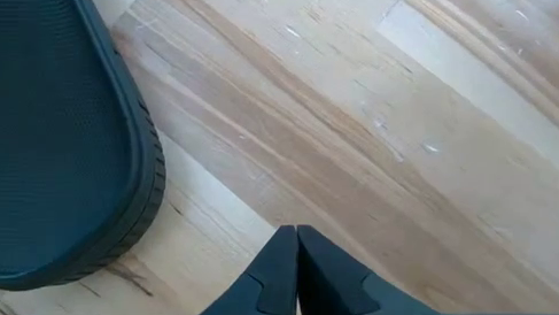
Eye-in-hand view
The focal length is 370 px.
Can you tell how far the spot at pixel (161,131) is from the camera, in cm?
15.2 centimetres
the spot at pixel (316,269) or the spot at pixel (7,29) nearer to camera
The spot at pixel (316,269)
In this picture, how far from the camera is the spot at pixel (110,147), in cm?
12.2 centimetres
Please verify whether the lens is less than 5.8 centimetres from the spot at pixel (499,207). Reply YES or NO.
NO
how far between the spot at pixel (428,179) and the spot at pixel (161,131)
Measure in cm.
10.8 centimetres
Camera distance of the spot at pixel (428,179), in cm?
14.6 centimetres
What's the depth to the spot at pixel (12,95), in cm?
12.8 centimetres
